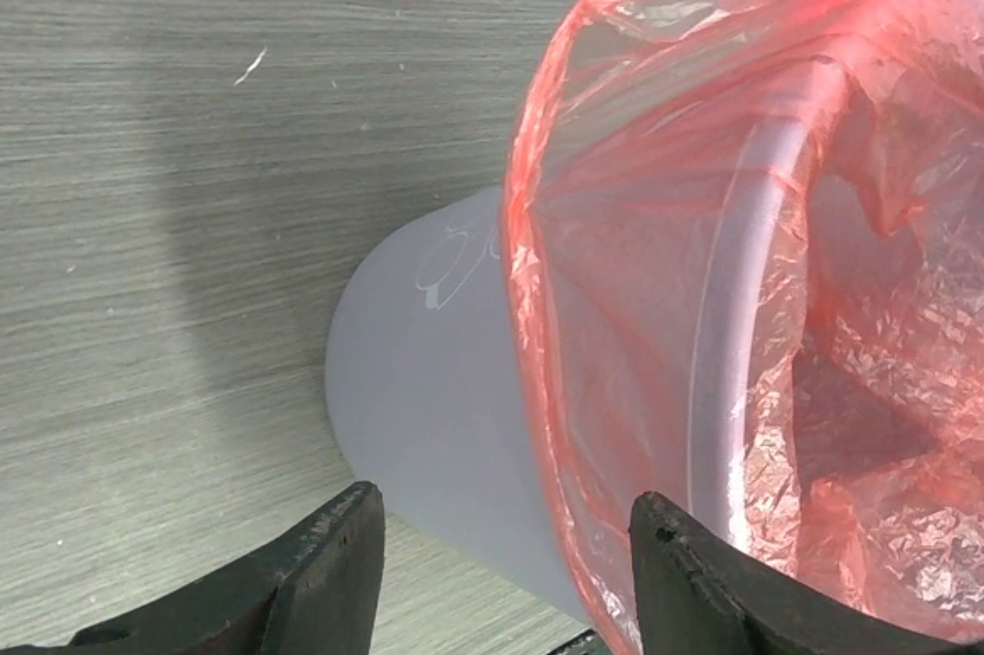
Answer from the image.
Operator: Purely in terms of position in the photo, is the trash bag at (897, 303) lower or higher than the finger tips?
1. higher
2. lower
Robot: 1. higher
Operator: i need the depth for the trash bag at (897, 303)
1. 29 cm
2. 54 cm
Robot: 1. 29 cm
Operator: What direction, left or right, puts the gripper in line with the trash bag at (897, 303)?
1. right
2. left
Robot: 1. right
